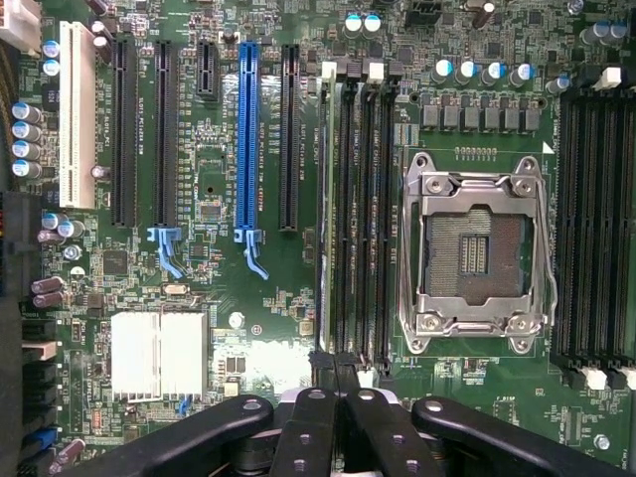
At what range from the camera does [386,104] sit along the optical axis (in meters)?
0.20

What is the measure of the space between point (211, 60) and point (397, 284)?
0.471 ft

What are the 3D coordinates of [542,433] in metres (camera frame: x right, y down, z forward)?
(0.120, 0.102, 0.207)

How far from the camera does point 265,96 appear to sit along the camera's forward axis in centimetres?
19.7

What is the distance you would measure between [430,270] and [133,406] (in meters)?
0.17

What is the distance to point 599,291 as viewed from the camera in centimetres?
20.2

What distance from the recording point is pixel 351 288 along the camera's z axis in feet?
0.65

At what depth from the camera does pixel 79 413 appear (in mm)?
198

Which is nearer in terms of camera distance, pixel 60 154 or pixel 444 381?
pixel 60 154

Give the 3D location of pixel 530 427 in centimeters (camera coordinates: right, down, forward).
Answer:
(11.4, 9.9, 20.7)

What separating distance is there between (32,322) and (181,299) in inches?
2.87

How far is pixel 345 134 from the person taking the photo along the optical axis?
0.20 m

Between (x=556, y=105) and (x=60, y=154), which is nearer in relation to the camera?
(x=60, y=154)

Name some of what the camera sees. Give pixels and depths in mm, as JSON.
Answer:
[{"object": "motherboard", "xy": [268, 299], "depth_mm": 200}, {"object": "CPU socket", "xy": [476, 254], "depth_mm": 200}]

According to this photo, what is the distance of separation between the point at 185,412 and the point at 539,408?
186 millimetres

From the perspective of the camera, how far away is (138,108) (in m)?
0.19

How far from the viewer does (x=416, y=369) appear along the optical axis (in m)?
0.20
